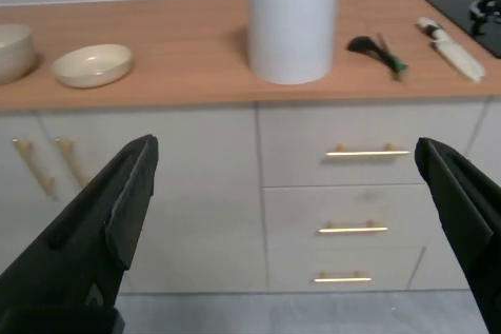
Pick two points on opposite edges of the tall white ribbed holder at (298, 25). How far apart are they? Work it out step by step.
Physical span: about 12.8 cm
Opposite edges: (249, 25), (334, 25)
Span in pixels = 334 - 249 = 85 px
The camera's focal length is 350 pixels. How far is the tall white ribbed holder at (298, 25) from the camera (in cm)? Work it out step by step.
Distance = focal length * physical span / span in pixels = 350 * 12.8 / 85 = 52.7 cm
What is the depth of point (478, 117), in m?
0.593
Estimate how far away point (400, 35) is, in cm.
70.0
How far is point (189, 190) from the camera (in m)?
0.710
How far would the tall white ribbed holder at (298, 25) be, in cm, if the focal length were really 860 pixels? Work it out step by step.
Distance = focal length * physical span / span in pixels = 860 * 12.8 / 85 = 129.5 cm
